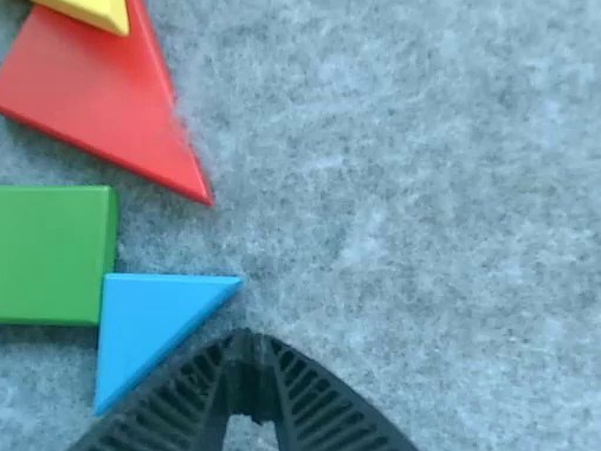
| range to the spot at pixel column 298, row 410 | 10 cm |
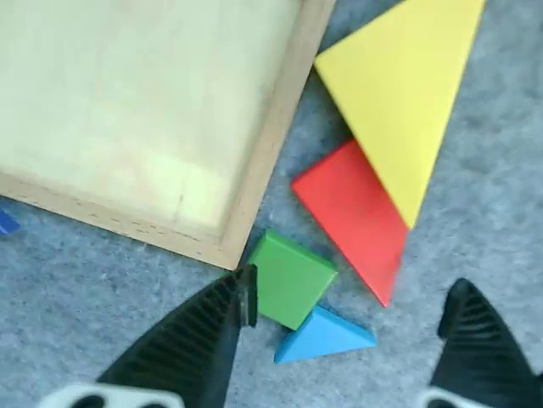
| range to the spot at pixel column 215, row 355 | 9 cm |
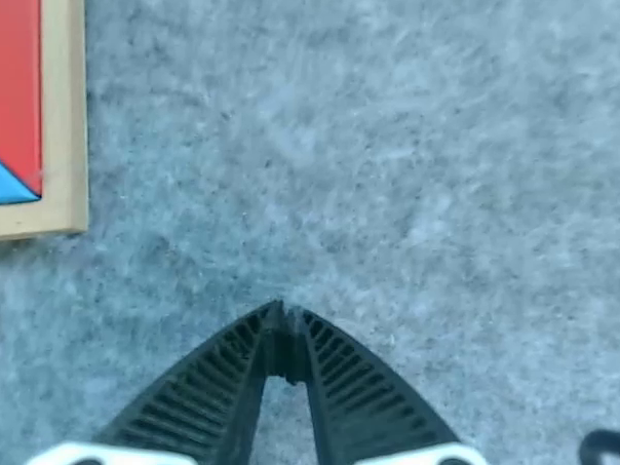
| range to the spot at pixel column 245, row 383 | 10 cm |
